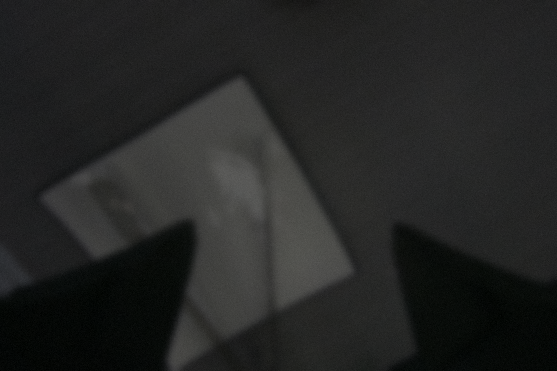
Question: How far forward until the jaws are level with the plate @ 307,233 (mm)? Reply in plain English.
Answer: Something like 91 mm.

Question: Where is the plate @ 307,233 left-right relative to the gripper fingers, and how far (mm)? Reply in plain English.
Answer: Should be 11 mm right.

